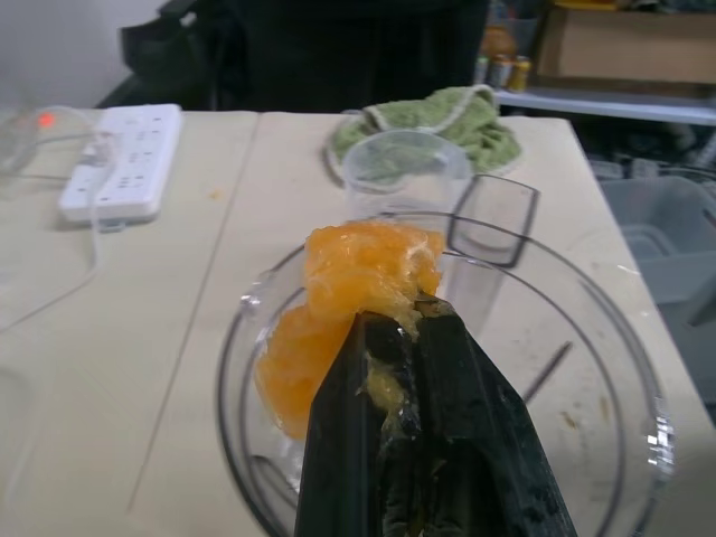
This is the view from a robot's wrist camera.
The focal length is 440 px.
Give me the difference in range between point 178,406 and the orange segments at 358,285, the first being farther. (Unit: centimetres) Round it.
Approx. 21 centimeters.
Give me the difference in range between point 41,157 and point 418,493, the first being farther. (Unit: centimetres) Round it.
Approx. 41 centimeters.
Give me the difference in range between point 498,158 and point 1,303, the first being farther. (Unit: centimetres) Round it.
Approx. 13 centimeters.
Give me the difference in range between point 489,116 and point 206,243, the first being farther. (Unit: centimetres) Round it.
Approx. 9 centimeters.
